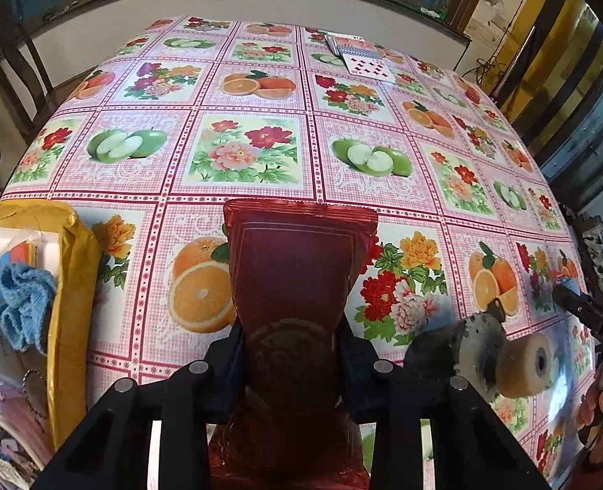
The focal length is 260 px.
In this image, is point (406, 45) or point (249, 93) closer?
point (249, 93)

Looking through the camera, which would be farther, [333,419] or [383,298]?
[383,298]

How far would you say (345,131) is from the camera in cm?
25.1

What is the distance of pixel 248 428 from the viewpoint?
2.95 inches

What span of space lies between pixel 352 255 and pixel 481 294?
0.618 ft

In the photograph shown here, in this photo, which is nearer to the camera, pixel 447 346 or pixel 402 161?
pixel 447 346

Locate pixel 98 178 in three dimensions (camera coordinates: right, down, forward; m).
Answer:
(-0.176, -0.060, 0.168)

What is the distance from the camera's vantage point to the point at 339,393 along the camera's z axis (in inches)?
3.21

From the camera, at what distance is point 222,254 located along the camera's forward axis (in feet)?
0.552

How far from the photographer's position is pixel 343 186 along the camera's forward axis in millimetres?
213

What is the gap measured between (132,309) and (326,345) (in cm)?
12.8

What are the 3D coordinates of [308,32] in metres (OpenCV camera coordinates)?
(0.021, -0.434, 0.395)

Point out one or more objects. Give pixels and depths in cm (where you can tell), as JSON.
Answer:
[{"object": "yellow bag", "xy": [72, 294], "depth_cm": 10.1}, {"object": "blue cloth", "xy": [22, 303]}]

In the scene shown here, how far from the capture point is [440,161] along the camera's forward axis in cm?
26.9

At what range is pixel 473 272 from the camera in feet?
0.674

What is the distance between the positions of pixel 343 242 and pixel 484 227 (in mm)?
241

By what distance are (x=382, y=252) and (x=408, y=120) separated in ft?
0.707

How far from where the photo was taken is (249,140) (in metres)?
0.219
